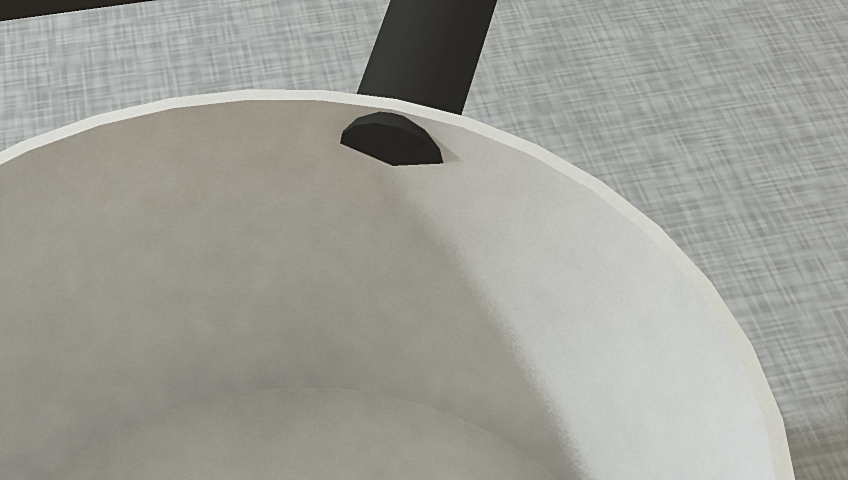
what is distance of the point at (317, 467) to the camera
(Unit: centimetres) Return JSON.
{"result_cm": 32.5}

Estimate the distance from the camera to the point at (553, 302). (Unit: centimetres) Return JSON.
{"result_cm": 28.6}

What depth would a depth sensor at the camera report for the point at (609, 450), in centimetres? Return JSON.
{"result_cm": 29.7}

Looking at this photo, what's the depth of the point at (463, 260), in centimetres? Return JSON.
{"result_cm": 29.5}

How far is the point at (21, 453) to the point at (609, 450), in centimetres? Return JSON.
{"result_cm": 12.9}

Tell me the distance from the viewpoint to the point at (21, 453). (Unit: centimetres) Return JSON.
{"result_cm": 31.1}

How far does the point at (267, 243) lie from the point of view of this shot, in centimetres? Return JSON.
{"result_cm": 30.3}

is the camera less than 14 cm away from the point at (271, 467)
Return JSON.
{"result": false}

